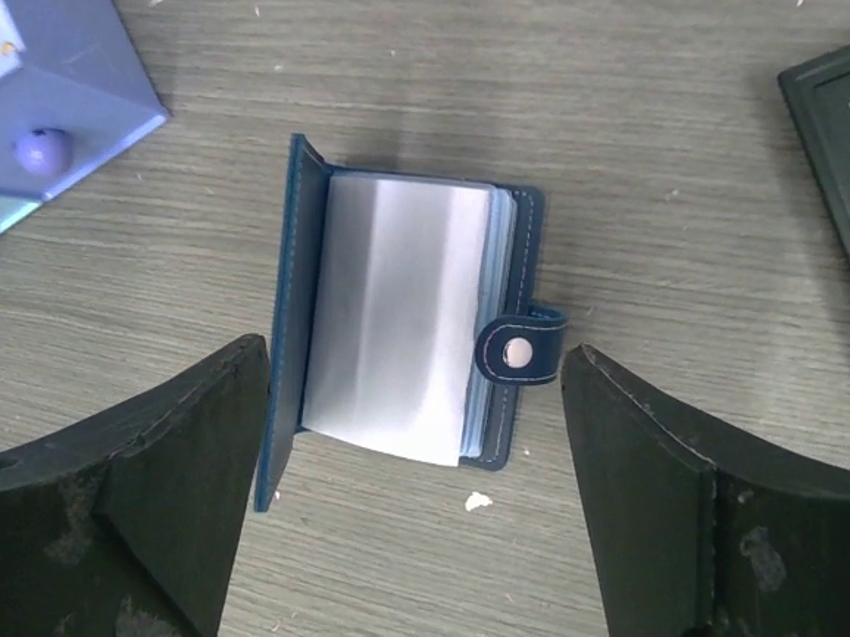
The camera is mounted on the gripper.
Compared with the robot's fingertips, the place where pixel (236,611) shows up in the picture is lower.
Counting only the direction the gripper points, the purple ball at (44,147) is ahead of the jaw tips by 10.3 cm.
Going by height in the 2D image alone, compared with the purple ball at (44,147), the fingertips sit lower.
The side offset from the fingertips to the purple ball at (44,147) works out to 13.7 cm left.
